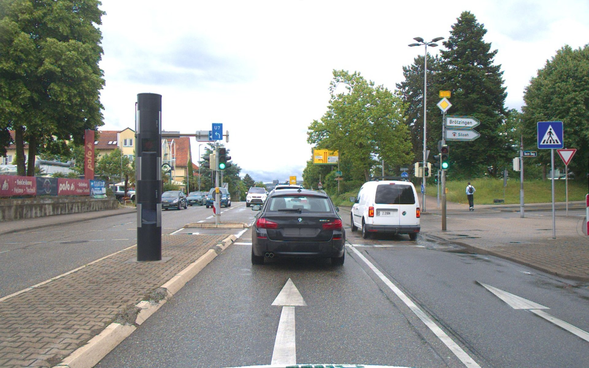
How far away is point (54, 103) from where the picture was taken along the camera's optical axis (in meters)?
36.0

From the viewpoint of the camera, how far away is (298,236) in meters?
8.71

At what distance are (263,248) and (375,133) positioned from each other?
138 ft

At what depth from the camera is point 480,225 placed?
1927 centimetres

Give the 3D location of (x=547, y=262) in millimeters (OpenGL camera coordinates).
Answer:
(4924, -1538, -9823)

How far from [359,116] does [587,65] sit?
23.0 meters

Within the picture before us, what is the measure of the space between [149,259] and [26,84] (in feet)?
99.5

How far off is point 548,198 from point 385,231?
36.5 m

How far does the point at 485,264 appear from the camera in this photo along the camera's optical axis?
10.1 metres

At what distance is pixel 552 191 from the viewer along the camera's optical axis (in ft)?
156

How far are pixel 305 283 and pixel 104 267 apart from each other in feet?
11.7

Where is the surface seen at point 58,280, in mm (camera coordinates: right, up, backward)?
(-3634, -1432, -7462)

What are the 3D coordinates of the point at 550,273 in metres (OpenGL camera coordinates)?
(4.70, -1.65, -9.26)

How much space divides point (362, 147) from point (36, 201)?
35.2 meters

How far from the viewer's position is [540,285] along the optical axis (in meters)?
7.98

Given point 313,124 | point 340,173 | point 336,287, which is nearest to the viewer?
point 336,287

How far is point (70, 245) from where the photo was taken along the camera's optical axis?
13.5m

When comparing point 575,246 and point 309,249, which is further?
point 575,246

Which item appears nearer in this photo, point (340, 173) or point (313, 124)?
point (313, 124)

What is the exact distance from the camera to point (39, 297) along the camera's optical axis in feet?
20.1

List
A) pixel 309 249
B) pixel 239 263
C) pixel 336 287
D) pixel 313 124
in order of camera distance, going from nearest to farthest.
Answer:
pixel 336 287 < pixel 309 249 < pixel 239 263 < pixel 313 124

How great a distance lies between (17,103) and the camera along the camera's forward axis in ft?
106

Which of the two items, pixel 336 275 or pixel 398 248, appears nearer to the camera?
pixel 336 275
